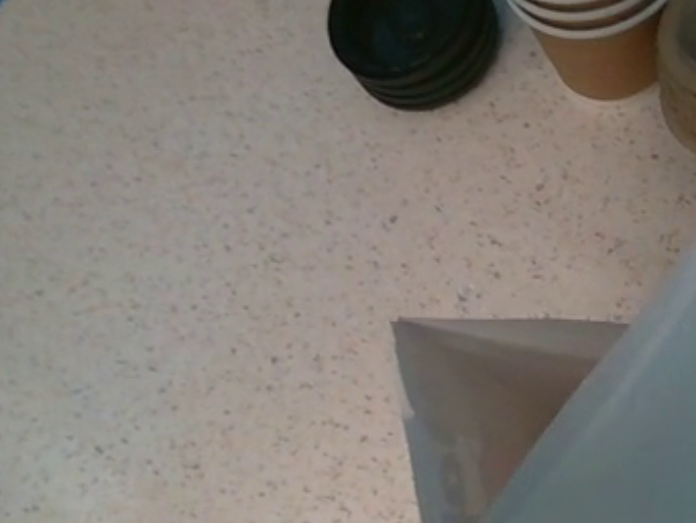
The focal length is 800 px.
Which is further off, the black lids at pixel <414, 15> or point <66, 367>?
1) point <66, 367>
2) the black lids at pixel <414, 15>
1)
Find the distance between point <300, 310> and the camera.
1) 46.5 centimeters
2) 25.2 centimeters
1)
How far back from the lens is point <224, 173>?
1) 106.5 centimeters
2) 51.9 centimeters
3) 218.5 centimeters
2)
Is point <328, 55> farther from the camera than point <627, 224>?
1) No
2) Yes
2)
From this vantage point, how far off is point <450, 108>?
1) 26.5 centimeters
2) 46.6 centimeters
2)
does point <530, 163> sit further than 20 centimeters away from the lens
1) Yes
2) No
1)
